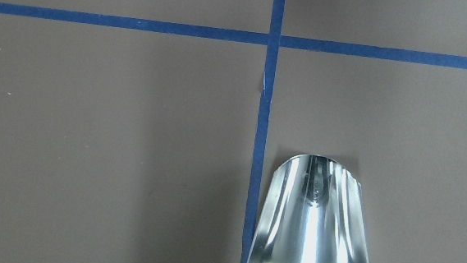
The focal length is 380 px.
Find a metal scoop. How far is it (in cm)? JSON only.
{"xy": [313, 221], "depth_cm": 31.7}
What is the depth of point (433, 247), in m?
0.326
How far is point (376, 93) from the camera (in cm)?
32.9
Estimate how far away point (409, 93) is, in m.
0.327
